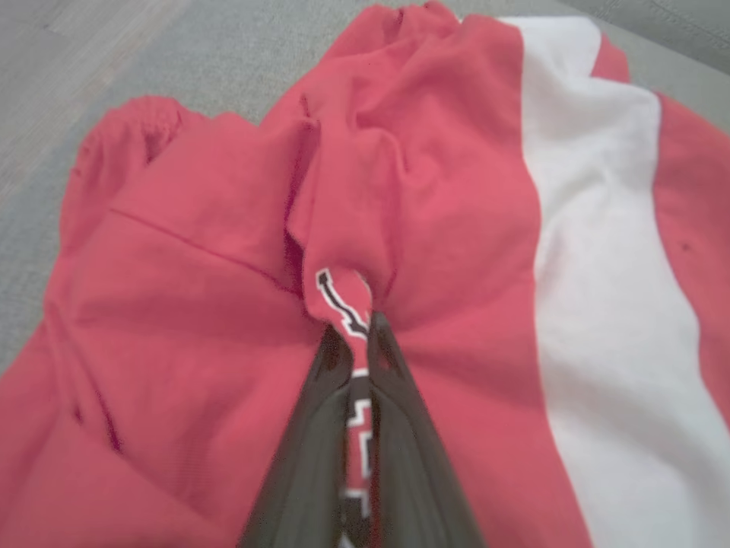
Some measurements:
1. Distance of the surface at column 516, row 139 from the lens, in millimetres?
106 millimeters
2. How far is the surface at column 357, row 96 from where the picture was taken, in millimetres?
110 millimeters
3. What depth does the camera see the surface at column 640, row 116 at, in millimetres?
105 millimeters
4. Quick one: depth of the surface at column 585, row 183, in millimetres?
104 millimeters
